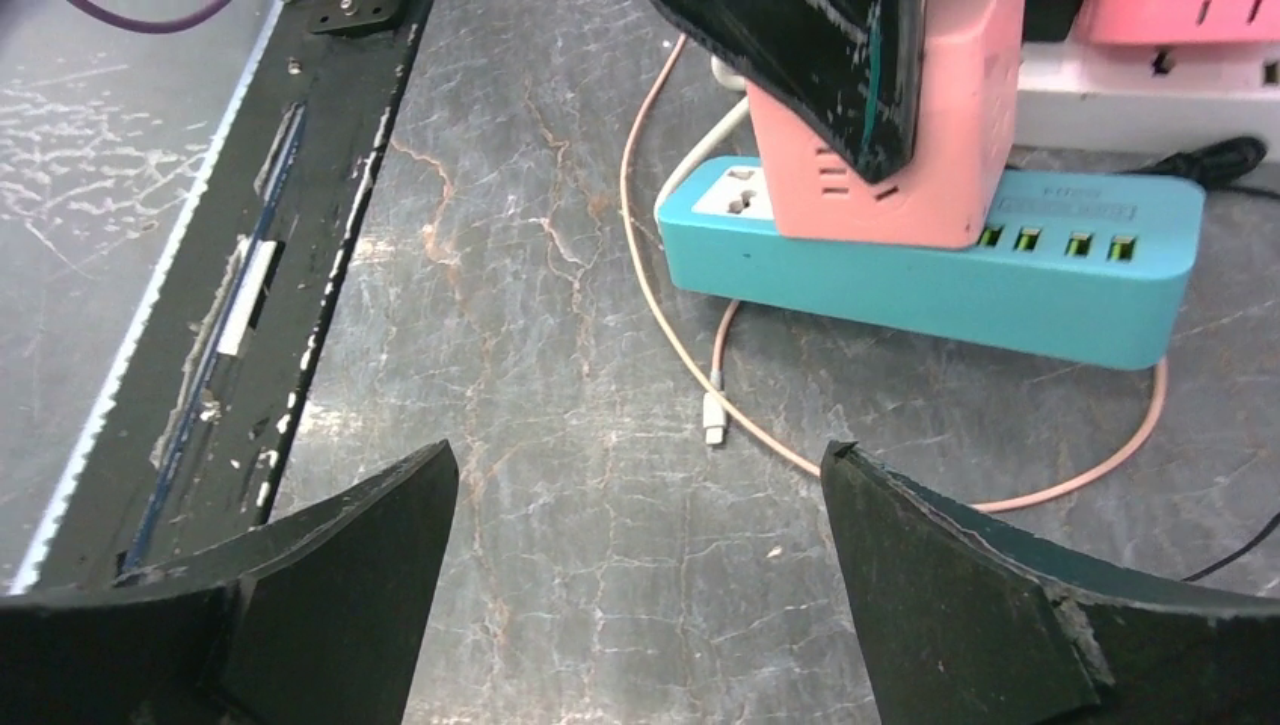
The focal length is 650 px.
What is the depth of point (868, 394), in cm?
24.7
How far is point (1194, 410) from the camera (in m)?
0.217
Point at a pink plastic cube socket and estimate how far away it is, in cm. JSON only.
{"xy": [921, 210], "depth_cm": 17.2}
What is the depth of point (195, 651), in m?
0.064
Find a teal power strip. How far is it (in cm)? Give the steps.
Pixel: (1064, 287)
Edge pixels: (665, 248), (1189, 275)
Apparent size = √((1189 - 665)² + (275 - 248)²) = 525 px
Actual size ≈ 14.7 cm
Depth = focal length · actual size / apparent size = 650 · 14.7 / 525 = 18.2 cm
